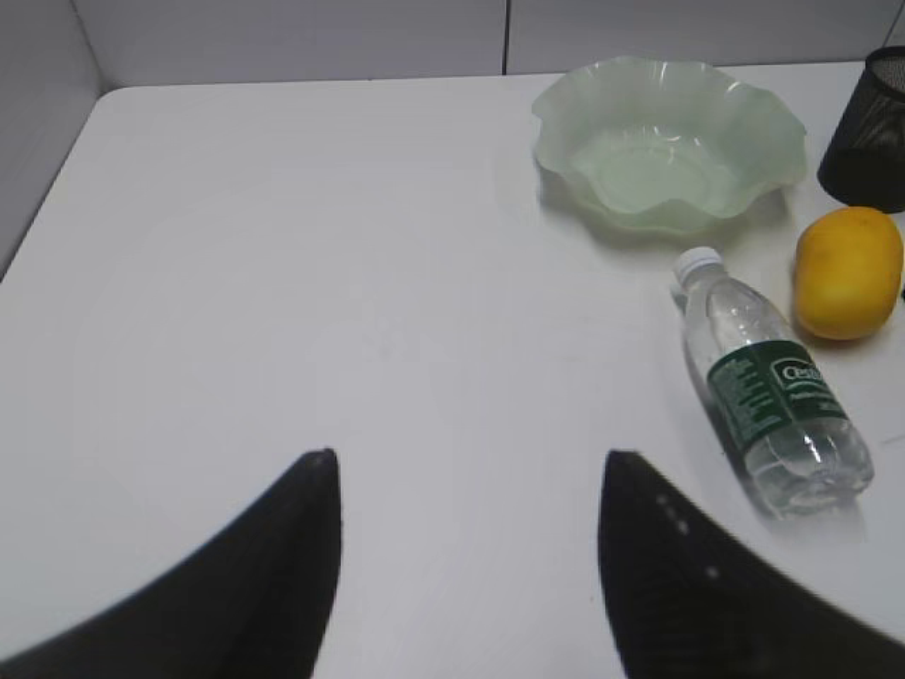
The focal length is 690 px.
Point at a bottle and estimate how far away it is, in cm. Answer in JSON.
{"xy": [806, 459], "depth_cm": 34.8}
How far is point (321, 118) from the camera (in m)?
0.648
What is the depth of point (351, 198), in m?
0.566
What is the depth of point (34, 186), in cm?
55.8
